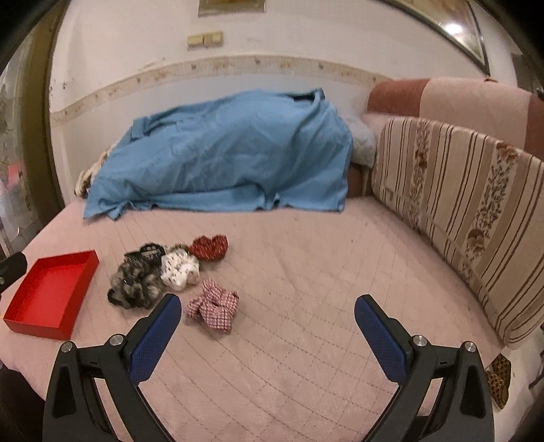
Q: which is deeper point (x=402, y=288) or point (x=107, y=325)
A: Point (x=402, y=288)
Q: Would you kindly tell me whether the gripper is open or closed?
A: It is open.
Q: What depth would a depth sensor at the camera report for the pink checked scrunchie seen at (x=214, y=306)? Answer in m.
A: 0.281 metres
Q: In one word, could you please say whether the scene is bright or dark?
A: Bright
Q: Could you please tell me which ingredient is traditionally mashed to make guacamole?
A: Avocado
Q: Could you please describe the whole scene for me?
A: The view looks across a pale, patterned bed-like surface with several small crumpled fabric items and a red tray on it. Larger fabrics and a cushion lie around the far and right sides. Dark gripper fingers reach in from the bottom of the photo.
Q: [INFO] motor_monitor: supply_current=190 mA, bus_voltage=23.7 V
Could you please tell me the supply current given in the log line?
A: 190 mA
